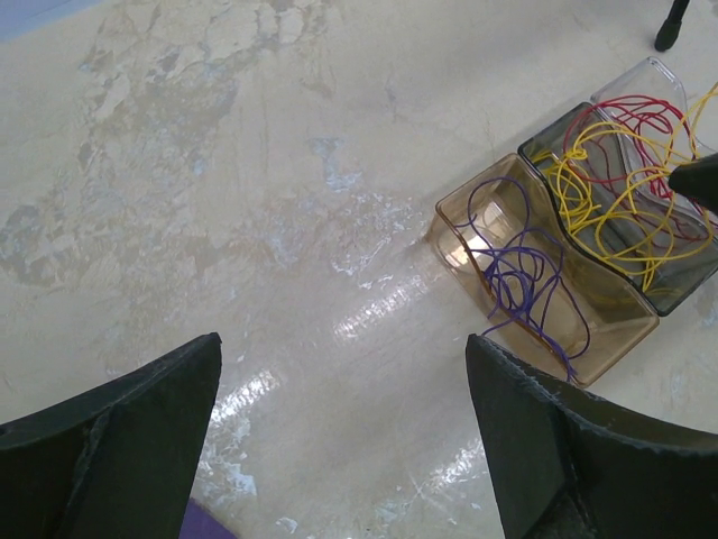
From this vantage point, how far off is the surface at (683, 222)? Seen from the camera, the surface at (683, 222) lies at a depth of 340 millimetres.
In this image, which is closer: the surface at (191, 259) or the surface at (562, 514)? Looking at the surface at (191, 259) and the surface at (562, 514), what sits nearer the lens is the surface at (562, 514).
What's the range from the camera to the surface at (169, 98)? The surface at (169, 98) sits 396 millimetres from the camera.
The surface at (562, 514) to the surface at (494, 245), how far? The 3D distance between the surface at (562, 514) and the surface at (494, 245) comes to 314 millimetres.
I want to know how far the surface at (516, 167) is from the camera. The distance between the camera and the surface at (516, 167) comes out to 332 millimetres.
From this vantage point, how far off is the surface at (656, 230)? The surface at (656, 230) appears at a camera distance of 357 millimetres.
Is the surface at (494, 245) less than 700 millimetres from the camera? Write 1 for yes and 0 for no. 1
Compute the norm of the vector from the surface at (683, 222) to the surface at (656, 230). The 3D distance between the surface at (683, 222) and the surface at (656, 230) comes to 20 millimetres.
